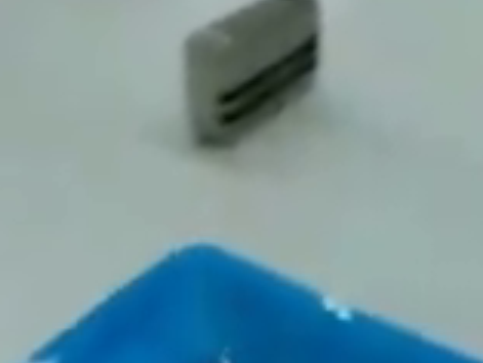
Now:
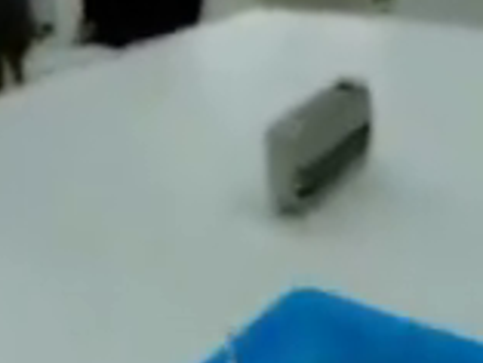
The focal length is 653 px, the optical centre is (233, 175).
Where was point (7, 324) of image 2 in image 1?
out of view
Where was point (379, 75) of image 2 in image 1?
out of view
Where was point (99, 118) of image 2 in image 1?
[17, 29]
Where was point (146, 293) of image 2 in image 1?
[23, 232]
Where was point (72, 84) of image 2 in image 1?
out of view
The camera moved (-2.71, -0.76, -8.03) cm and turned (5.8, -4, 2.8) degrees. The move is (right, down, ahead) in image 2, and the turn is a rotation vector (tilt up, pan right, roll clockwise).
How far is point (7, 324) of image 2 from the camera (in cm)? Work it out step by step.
Same point in image 1: out of view, so can't triangulate
Depth ≈ 37.4 cm
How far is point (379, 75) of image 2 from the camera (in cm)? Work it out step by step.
Same point in image 1: out of view, so can't triangulate
Depth ≈ 76.4 cm
